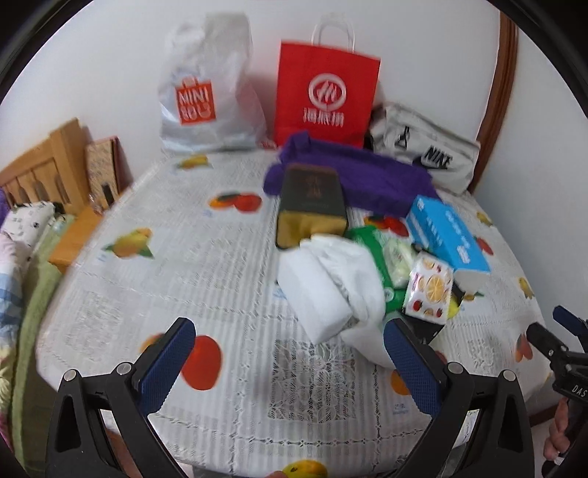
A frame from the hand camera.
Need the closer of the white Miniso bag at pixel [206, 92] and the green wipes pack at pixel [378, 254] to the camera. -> The green wipes pack, I think.
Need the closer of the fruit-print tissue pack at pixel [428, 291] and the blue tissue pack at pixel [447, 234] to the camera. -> The fruit-print tissue pack, I think.
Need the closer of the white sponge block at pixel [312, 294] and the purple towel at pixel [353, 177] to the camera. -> The white sponge block, I think.
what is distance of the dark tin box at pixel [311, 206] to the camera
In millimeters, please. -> Its depth is about 244 millimeters.
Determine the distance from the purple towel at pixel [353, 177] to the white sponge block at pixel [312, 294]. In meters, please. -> About 0.336 meters, straight-line.
